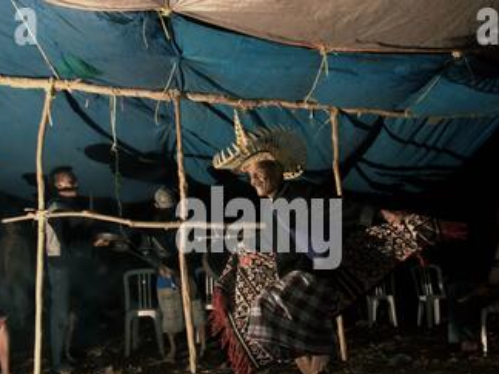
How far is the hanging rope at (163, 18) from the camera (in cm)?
391.1
